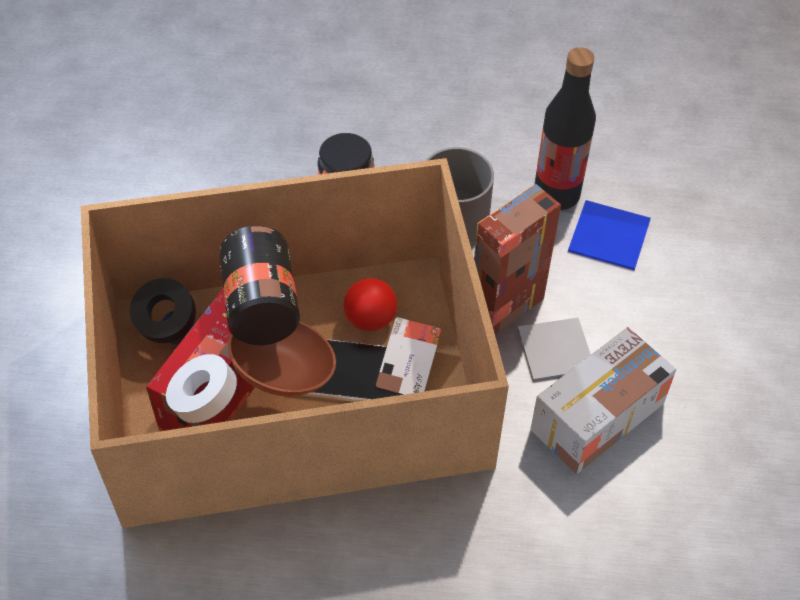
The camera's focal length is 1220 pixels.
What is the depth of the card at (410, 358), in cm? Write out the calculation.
True span ≈ 5.3 cm
Edges: (386, 351), (431, 364)
Span in pixels = √((431 - 386)² + (364 - 351)²) = 47 px
Depth = focal length × true span / span in pixels = 1220 × 5.3 / 47 = 137.6 cm
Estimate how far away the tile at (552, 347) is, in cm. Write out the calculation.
True span ≈ 7.3 cm
Edges: (526, 355), (585, 338)
Span in pixels = √((585 - 526)² + (355 - 338)²) = 61 px
Depth = focal length × true span / span in pixels = 1220 × 7.3 / 61 = 146.0 cm
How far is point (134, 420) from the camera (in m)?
1.347
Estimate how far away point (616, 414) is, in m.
1.277
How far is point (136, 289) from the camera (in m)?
1.430
